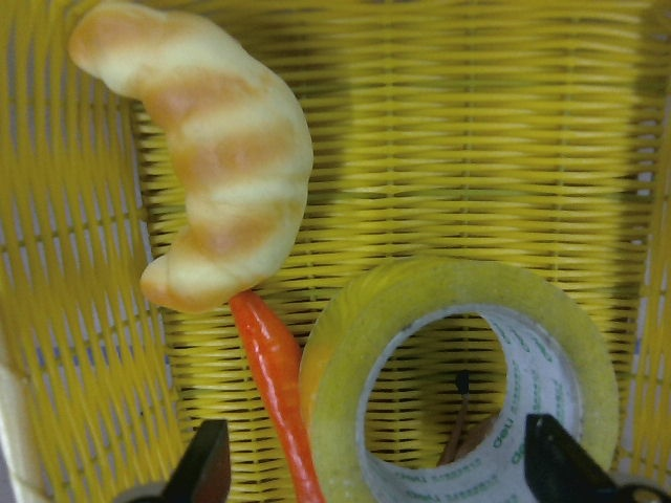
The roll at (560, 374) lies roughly 7.3 centimeters from the fingertips.
